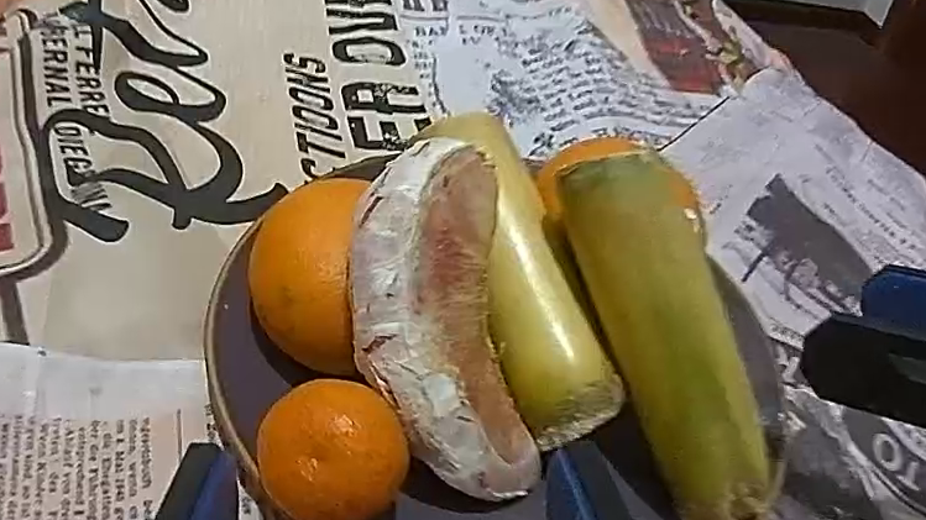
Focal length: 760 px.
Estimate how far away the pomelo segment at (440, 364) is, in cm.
20.2
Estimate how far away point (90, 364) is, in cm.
22.1
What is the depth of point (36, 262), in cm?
23.8
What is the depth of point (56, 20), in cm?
35.3
